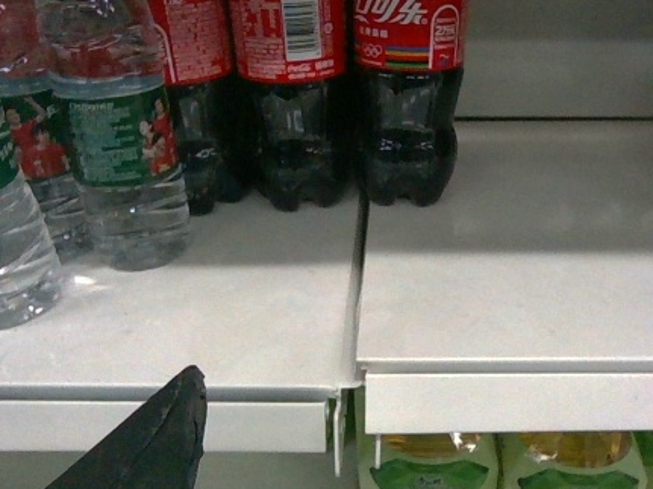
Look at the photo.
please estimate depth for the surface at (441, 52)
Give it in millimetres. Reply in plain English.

In camera coordinates, the surface at (441, 52) has a depth of 390 mm.

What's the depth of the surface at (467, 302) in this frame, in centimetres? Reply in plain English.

The surface at (467, 302) lies at roughly 34.3 cm from the camera.

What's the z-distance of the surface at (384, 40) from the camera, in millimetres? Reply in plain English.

From where the picture was taken, the surface at (384, 40) is about 388 mm away.

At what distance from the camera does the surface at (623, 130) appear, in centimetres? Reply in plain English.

The range from the camera to the surface at (623, 130) is 54.9 cm.

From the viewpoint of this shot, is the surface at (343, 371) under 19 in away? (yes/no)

yes

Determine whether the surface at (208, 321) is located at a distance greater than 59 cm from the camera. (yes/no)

no

